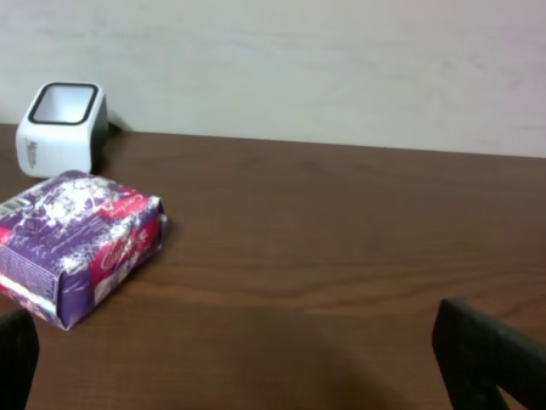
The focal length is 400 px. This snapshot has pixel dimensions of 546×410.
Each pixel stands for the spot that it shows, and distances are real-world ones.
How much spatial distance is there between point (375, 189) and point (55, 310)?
1.268 ft

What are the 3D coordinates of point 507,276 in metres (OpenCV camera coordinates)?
(0.215, 0.066, 0.391)

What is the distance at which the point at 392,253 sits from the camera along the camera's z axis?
1.316ft

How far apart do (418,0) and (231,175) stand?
0.329 metres

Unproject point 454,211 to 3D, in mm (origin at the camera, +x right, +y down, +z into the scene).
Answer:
(209, 7, 484)

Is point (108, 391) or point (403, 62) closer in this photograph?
point (108, 391)

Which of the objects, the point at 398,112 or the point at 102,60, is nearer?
the point at 102,60

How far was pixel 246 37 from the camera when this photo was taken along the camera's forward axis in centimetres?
53.1

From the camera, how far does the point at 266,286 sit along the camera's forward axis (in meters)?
0.341

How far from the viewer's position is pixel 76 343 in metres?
0.268

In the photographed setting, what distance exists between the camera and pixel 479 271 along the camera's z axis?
1.290 feet

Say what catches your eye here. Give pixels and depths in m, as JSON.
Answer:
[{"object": "scanner", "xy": [62, 127], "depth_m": 0.429}, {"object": "box", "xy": [62, 254], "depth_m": 0.262}]

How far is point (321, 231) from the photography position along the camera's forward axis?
41.8 centimetres

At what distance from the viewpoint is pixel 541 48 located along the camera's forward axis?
0.563 m

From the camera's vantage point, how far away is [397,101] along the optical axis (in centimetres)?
59.1

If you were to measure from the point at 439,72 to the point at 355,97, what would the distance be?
0.381ft

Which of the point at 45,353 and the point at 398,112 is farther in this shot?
the point at 398,112

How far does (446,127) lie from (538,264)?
0.266m
